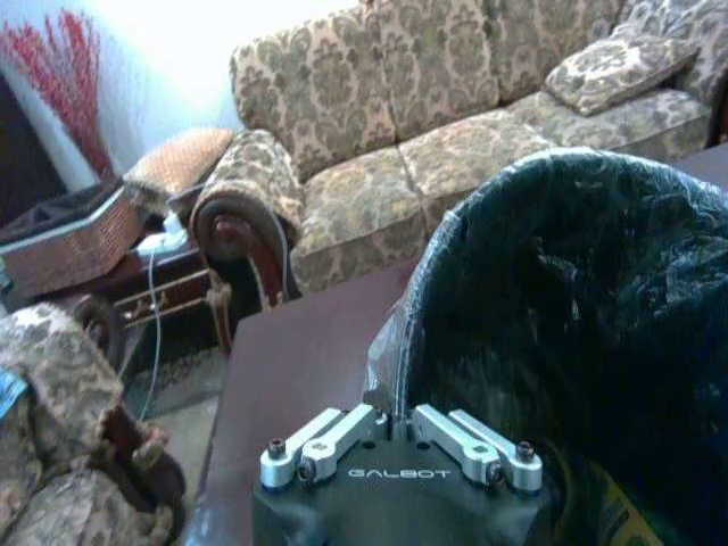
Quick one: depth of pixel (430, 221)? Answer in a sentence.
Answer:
I'd estimate 1.42 m.
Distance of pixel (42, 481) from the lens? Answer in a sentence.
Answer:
Its depth is about 0.90 m.
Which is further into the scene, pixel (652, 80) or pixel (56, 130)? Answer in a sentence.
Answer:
Pixel (56, 130) is further away.
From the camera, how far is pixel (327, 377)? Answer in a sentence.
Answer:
The depth is 0.83 m.
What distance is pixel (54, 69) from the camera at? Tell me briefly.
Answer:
About 1.79 m.
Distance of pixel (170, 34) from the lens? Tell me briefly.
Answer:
1.93 m, roughly.
